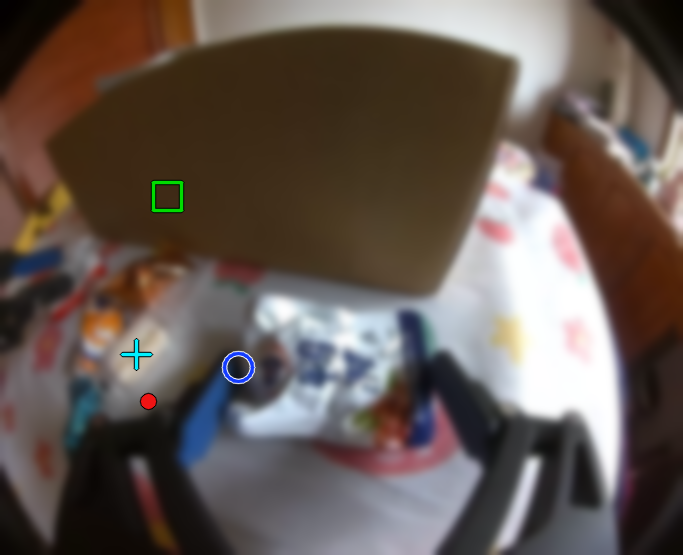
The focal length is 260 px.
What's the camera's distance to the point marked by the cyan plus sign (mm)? ~102 millimeters
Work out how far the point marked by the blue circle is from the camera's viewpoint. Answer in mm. ~105 millimeters
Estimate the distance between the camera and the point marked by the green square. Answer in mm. ~116 millimeters
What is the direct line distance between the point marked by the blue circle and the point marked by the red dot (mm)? ~61 millimeters
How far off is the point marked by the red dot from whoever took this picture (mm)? ~101 millimeters
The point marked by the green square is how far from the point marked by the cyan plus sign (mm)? ~85 millimeters
